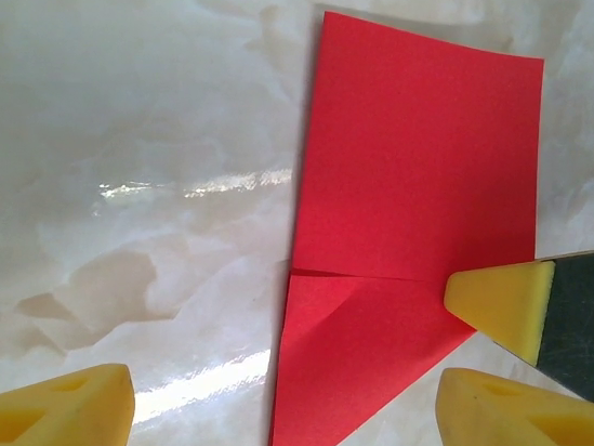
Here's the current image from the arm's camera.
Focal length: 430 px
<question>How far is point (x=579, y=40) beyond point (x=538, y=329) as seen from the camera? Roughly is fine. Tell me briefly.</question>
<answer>Roughly 115 millimeters farther from the camera.</answer>
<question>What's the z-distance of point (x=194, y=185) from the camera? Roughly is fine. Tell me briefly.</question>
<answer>About 145 millimeters.</answer>
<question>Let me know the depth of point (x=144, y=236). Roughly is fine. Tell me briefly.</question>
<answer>138 millimeters or so.</answer>
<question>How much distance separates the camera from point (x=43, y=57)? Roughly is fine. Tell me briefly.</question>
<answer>It's 119 millimeters away.</answer>
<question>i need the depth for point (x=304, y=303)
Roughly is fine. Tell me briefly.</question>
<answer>About 169 millimeters.</answer>
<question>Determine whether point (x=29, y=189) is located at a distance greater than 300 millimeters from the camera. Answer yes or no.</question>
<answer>no</answer>
